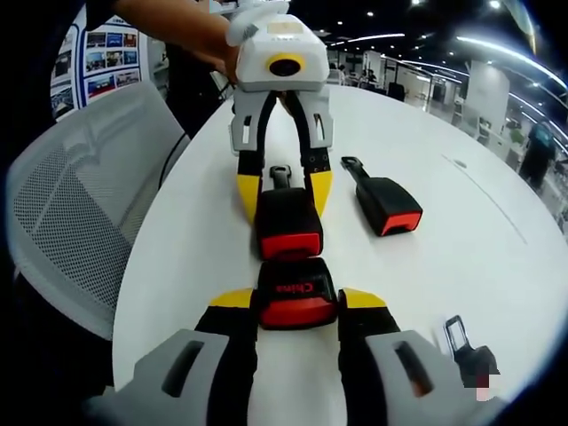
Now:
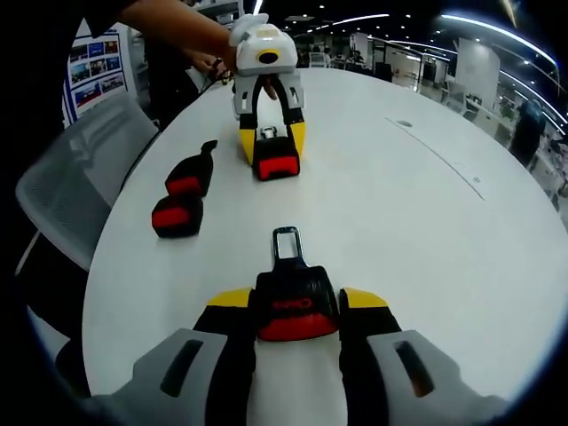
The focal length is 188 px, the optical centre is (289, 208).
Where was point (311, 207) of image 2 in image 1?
[437, 268]
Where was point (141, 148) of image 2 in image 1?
[167, 156]
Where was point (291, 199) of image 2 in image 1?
[419, 260]
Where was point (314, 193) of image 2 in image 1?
[433, 251]
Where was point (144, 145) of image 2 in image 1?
[170, 153]
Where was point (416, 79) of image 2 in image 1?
[425, 100]
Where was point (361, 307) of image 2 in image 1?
on the gripper
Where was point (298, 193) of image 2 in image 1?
[422, 253]
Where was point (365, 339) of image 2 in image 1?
on the gripper
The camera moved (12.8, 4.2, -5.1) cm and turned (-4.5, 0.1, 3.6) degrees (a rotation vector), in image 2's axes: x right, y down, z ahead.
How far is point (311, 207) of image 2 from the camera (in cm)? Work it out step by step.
Match in image 1: (437, 268)
Lens distortion: too large to triangulate
Depth by eye ≈ 19.3 cm
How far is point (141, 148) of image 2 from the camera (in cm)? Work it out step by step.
Match in image 1: (167, 156)
Lens distortion: too large to triangulate
Depth by eye ≈ 36.4 cm
